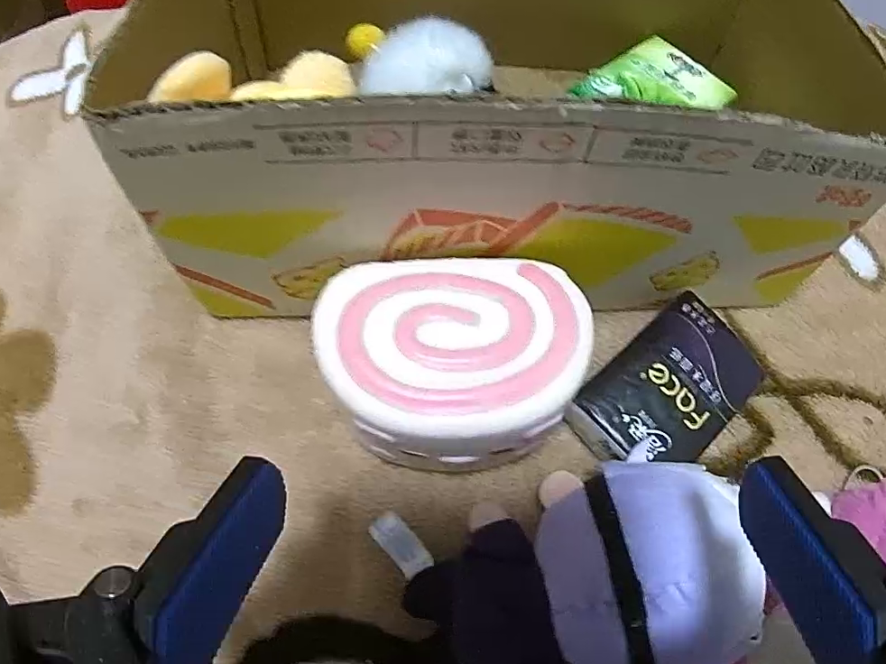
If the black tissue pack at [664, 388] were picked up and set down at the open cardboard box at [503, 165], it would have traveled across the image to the left.
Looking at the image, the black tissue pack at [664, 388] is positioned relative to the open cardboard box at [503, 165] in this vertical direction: down.
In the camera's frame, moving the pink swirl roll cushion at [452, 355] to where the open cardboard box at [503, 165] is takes 1.4 cm to the right, 4.6 cm up and 1.5 cm back.
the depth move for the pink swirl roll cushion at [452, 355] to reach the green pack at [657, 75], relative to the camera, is farther
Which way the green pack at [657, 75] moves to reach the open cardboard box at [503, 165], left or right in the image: left.
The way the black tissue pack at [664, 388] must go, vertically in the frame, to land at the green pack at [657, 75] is up.
